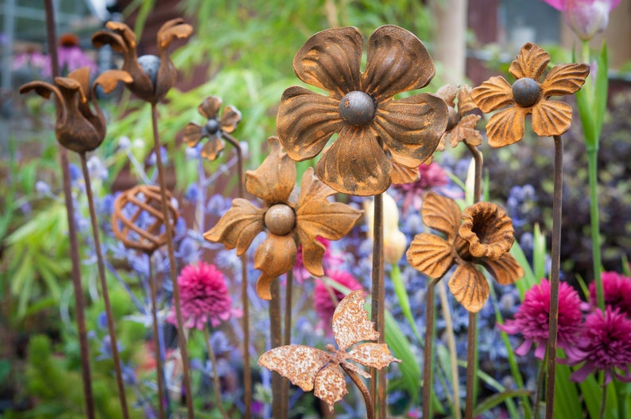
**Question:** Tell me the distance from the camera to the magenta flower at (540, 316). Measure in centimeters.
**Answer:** Roughly 79.2 cm

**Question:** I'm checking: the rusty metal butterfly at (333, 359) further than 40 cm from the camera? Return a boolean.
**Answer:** True

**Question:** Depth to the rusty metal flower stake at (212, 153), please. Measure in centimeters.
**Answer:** Roughly 81.6 cm

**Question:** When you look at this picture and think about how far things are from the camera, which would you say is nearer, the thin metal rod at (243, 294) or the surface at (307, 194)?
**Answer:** The surface at (307, 194)

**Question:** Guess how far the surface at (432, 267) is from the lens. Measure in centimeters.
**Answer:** Roughly 66.8 cm

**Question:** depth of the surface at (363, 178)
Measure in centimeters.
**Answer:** Roughly 63.8 cm

